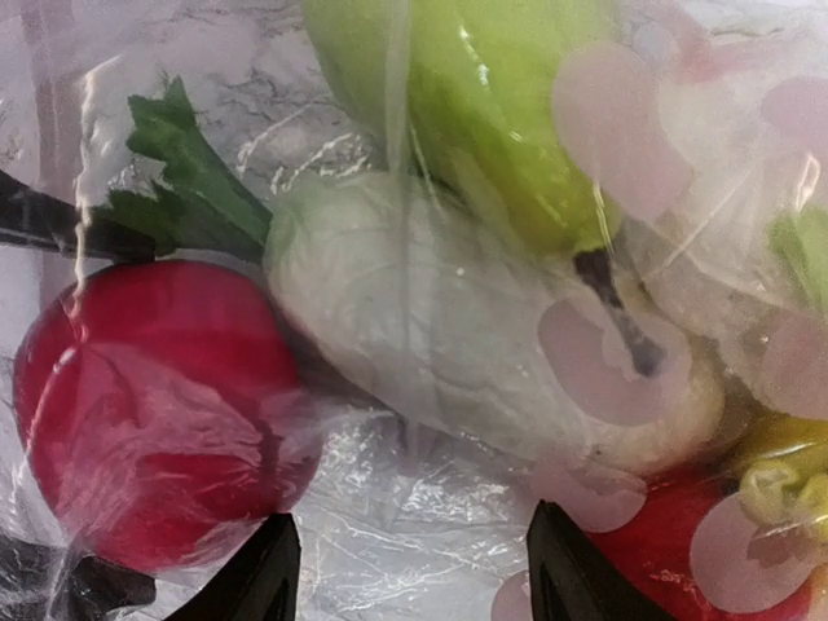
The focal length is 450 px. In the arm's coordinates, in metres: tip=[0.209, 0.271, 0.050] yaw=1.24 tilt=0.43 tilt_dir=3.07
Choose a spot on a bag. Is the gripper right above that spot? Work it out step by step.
Bag: pixel (427, 519)
Going straight down, the gripper lands at: (426, 463)
Offset right in the picture: about 0.000 m
Offset up in the picture: about -0.021 m
Picture right, in the arm's axes = (cos(yaw), sin(yaw)) = (cos(1.24), sin(1.24)) = (0.325, 0.946)
Picture up, in the arm's axes = (-sin(yaw), cos(yaw)) = (-0.946, 0.325)
Move = offset right * picture right + offset up * picture up = 0.000 * (0.325, 0.946) + (-0.021) * (-0.946, 0.325) = (0.020, -0.007) m
New position = tip + move = (0.209, 0.271) + (0.020, -0.007) = (0.229, 0.264) m
Distance to move = sqrt(0.020^2 + (-0.007)^2) = 0.021 m
Lined up (within 0.02 m)? 0.021 >= 0.02, so no
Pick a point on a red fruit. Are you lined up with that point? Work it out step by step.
Red fruit: pixel (144, 403)
Going straight down, the gripper lands at: (426, 463)
Offset right in the picture: about -0.051 m
Offset up in the picture: about 0.034 m
Picture right, in the arm's axes = (cos(yaw), sin(yaw)) = (cos(1.24), sin(1.24)) = (0.325, 0.946)
Picture up, in the arm's axes = (-sin(yaw), cos(yaw)) = (-0.946, 0.325)
Move = offset right * picture right + offset up * picture up = -0.051 * (0.325, 0.946) + 0.034 * (-0.946, 0.325) = (-0.049, -0.037) m
New position = tip + move = (0.209, 0.271) + (-0.049, -0.037) = (0.160, 0.234) m
Distance to move = sqrt((-0.049)^2 + (-0.037)^2) = 0.061 m
Lined up (within 0.02 m)? 0.061 >= 0.02, so no
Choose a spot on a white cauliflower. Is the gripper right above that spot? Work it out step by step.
White cauliflower: pixel (440, 312)
Going straight down, the gripper lands at: (426, 463)
Offset right in the picture: about 0.006 m
Offset up in the picture: about 0.051 m
Picture right, in the arm's axes = (cos(yaw), sin(yaw)) = (cos(1.24), sin(1.24)) = (0.325, 0.946)
Picture up, in the arm's axes = (-sin(yaw), cos(yaw)) = (-0.946, 0.325)
Move = offset right * picture right + offset up * picture up = 0.006 * (0.325, 0.946) + 0.051 * (-0.946, 0.325) = (-0.046, 0.022) m
New position = tip + move = (0.209, 0.271) + (-0.046, 0.022) = (0.163, 0.293) m
Distance to move = sqrt((-0.046)^2 + 0.022^2) = 0.051 m
Lined up (within 0.02 m)? 0.051 >= 0.02, so no
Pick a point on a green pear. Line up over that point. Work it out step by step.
Green pear: pixel (492, 117)
Going straight down, the gripper lands at: (426, 463)
Offset right in the picture: about 0.014 m
Offset up in the picture: about 0.079 m
Picture right, in the arm's axes = (cos(yaw), sin(yaw)) = (cos(1.24), sin(1.24)) = (0.325, 0.946)
Picture up, in the arm's axes = (-sin(yaw), cos(yaw)) = (-0.946, 0.325)
Move = offset right * picture right + offset up * picture up = 0.014 * (0.325, 0.946) + 0.079 * (-0.946, 0.325) = (-0.070, 0.039) m
New position = tip + move = (0.209, 0.271) + (-0.070, 0.039) = (0.139, 0.310) m
Distance to move = sqrt((-0.070)^2 + 0.039^2) = 0.080 m
Already lined up (within 0.02 m)? 0.080 >= 0.02, so no
